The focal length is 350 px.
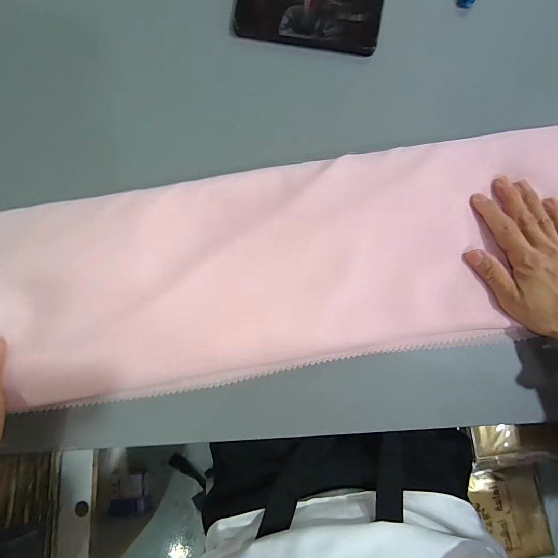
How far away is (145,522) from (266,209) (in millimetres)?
995

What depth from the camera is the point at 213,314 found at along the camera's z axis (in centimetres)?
35.7

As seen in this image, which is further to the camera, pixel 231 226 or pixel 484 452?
pixel 484 452

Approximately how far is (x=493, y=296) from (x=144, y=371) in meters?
0.365

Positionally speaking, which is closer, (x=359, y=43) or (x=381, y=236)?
(x=381, y=236)

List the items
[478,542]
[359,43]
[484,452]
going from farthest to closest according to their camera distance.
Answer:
[484,452] → [359,43] → [478,542]

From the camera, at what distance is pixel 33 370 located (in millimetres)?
326

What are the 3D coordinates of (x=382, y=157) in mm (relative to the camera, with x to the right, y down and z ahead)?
(107, -125, 370)

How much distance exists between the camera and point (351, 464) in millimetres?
388

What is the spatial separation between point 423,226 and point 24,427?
47.2 cm

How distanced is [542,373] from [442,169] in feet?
0.787

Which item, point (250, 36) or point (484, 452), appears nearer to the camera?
point (250, 36)

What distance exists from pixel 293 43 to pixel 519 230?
0.325 metres

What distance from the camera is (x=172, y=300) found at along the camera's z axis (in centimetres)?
35.1

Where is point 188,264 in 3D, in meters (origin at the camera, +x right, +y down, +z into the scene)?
(-0.091, -0.013, 0.355)

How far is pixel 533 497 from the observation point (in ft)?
2.889

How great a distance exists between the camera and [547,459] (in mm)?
931

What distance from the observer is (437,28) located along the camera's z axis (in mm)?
441

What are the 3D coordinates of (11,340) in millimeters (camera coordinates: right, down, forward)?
(-253, 59, 328)

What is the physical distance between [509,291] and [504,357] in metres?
0.073

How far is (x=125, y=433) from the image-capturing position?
1.204 feet

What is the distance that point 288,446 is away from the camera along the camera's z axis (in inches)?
15.84

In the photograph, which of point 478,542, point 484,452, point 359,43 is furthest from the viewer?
point 484,452
